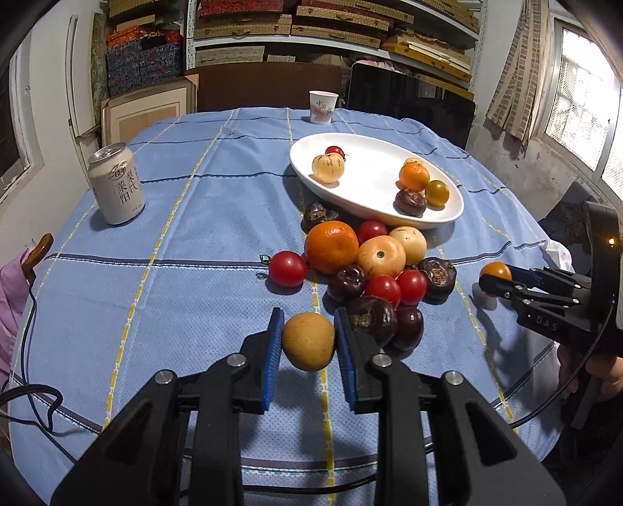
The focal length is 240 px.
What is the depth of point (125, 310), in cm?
15.8
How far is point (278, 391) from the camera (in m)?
0.14
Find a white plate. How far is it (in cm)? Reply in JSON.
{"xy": [366, 190], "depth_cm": 30.5}
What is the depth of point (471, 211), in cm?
32.4
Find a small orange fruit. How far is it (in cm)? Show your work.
Pixel: (331, 245)
Edges: (307, 259), (355, 233)
Size in pixels = √((355 − 307)² + (259 − 233)²) = 55 px
Physical size ≈ 4.5 cm
Depth = focal length × physical size ÷ size in pixels = 240 × 4.5 ÷ 55 = 19.6 cm
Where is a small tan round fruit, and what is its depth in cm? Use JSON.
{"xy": [308, 336], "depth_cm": 10.0}
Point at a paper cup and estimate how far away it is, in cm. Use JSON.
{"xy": [321, 101], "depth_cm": 48.5}
